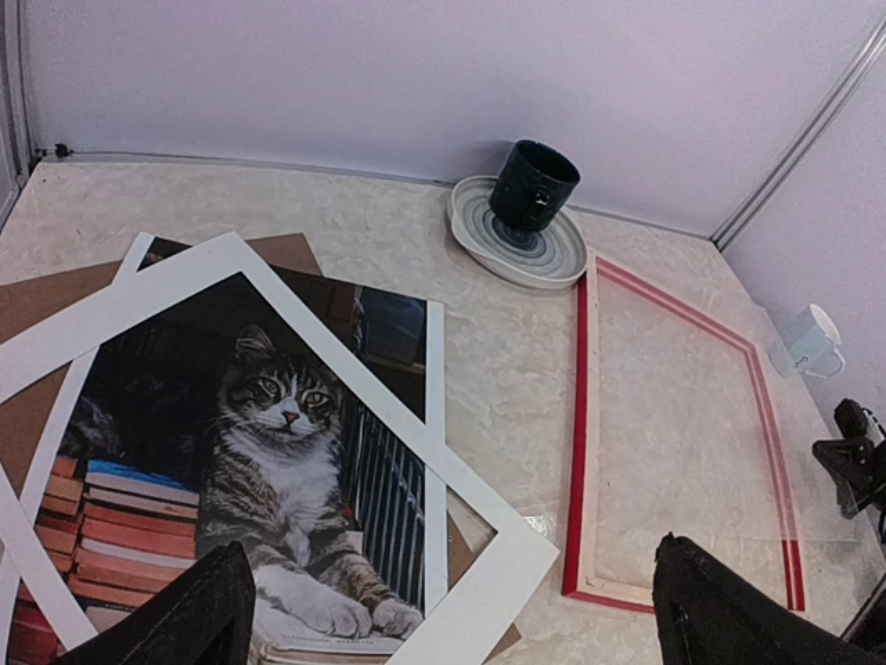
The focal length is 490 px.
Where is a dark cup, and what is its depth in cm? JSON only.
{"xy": [536, 179], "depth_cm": 52.6}
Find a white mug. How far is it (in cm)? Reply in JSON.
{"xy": [810, 340], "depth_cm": 60.5}
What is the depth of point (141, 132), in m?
0.450
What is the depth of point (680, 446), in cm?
47.7
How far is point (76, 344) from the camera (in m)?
0.303
